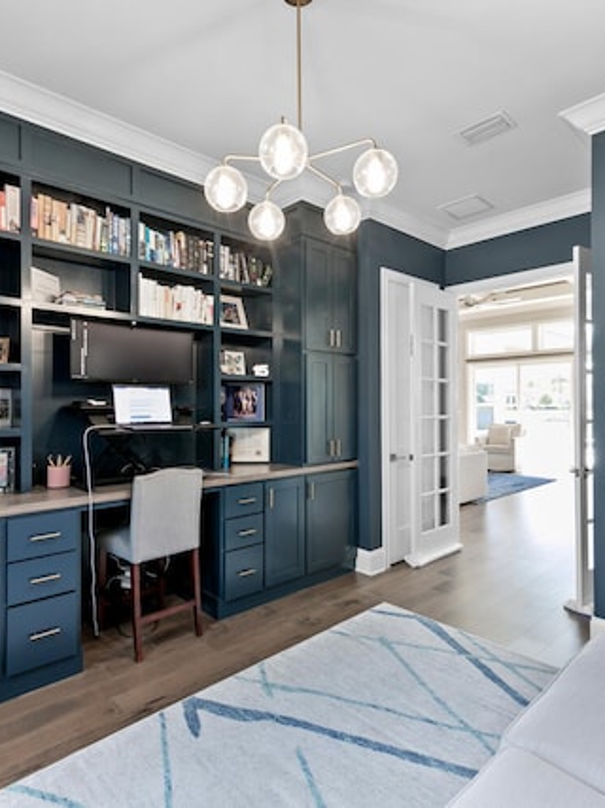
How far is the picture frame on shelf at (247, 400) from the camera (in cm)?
370.8
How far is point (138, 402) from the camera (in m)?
3.06
